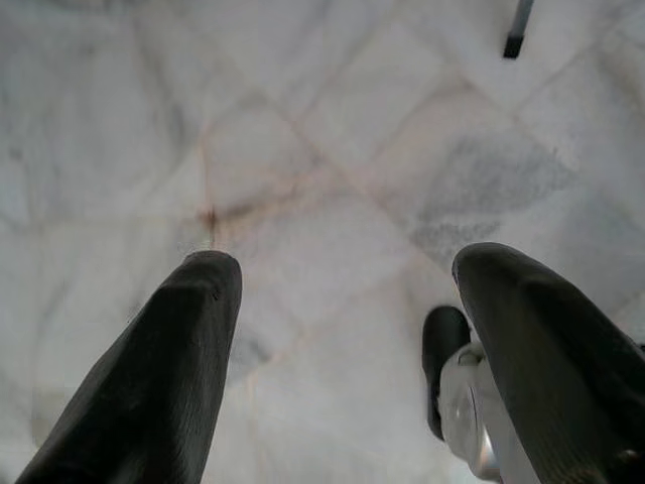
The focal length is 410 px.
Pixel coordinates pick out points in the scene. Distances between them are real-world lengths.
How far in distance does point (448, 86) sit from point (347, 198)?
0.245 meters

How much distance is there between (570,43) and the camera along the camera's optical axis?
63.7 centimetres

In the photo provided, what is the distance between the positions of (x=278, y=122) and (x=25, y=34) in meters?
0.637

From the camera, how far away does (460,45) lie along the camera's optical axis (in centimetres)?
66.2

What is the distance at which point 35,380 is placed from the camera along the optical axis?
0.762 m

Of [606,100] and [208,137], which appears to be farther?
[208,137]

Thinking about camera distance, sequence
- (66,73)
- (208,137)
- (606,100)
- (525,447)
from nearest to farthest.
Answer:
(525,447)
(606,100)
(208,137)
(66,73)

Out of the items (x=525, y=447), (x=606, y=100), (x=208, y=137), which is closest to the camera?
(x=525, y=447)

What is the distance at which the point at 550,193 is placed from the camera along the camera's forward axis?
2.030 feet

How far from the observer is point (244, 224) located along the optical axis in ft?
2.281

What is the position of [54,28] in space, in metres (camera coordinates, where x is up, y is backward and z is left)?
(0.455, -0.864, 0.579)

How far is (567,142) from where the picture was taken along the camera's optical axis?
62.3cm

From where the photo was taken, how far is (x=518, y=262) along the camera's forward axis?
8.4 centimetres

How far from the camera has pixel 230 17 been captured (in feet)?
2.586

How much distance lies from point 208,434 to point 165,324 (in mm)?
22

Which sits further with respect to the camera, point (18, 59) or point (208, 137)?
point (18, 59)

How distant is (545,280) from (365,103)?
0.651 meters

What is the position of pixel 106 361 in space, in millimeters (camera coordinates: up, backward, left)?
(-18, -60, 33)

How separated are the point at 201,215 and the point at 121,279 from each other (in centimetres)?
19.9

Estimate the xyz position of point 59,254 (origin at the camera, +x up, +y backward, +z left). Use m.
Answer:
(-0.025, -0.804, 0.529)

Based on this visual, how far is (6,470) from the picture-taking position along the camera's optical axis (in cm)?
73.9

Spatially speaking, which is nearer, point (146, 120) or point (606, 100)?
point (606, 100)

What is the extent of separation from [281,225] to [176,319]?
62.0cm
